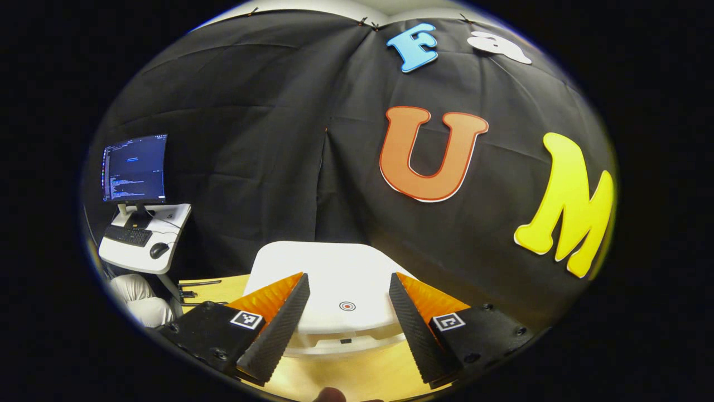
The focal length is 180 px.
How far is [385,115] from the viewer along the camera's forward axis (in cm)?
49.8

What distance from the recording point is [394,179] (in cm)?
50.0

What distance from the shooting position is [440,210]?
411 millimetres

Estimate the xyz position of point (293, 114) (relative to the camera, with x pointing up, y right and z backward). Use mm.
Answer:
(407, -251, -589)

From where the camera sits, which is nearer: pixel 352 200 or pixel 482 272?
pixel 482 272

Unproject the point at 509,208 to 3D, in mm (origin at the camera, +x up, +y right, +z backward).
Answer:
(-7, 327, -280)

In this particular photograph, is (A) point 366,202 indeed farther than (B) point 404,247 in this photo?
Yes

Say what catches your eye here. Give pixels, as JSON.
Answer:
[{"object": "monitor", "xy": [135, 167]}]

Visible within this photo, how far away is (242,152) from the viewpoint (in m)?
0.579

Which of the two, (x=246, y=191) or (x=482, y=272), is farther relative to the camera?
(x=246, y=191)

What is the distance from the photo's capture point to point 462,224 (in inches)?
14.52

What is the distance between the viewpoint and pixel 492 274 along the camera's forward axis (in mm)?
306

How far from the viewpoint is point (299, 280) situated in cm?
13.0

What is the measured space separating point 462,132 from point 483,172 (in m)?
0.121

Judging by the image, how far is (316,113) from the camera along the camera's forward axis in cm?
62.2

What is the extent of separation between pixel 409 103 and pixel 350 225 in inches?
21.15

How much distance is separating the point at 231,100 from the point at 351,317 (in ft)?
2.712

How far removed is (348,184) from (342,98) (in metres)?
0.410
